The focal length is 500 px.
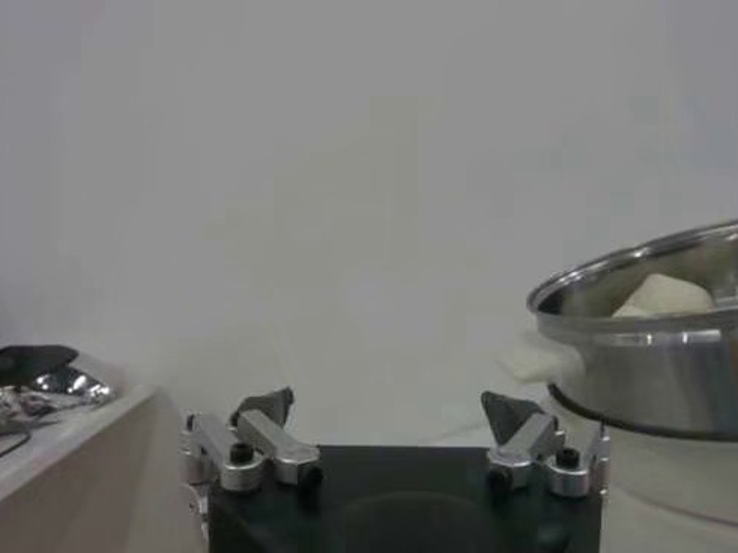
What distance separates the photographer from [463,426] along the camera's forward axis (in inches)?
28.08

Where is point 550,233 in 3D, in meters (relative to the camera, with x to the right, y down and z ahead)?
(0.253, -0.059, 0.686)

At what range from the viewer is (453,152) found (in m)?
0.681

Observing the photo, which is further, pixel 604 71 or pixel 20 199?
pixel 20 199

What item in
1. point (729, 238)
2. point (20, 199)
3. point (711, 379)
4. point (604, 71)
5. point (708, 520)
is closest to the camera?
point (711, 379)

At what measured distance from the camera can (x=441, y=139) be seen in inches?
26.75

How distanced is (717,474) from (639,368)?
71 millimetres

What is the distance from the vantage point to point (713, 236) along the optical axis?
0.463m

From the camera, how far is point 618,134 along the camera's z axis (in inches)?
26.36

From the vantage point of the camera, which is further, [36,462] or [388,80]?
[388,80]

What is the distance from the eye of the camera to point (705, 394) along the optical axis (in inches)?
10.56

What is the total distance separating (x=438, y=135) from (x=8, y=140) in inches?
24.10

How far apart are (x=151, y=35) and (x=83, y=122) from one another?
155 millimetres

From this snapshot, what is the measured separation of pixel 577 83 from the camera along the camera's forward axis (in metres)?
0.666

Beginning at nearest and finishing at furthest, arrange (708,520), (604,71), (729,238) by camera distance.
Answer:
(708,520)
(729,238)
(604,71)

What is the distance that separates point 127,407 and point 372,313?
348 mm

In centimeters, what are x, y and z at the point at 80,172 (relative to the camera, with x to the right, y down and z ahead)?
(-41.3, -14.9, 70.5)

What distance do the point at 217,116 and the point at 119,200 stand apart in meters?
0.186

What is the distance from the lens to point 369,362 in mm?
714

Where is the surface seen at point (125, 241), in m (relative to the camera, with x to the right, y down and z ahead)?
(-0.352, -0.051, 0.713)

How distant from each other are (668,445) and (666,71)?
0.569 meters

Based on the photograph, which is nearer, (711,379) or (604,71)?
(711,379)

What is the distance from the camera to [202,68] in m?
0.682
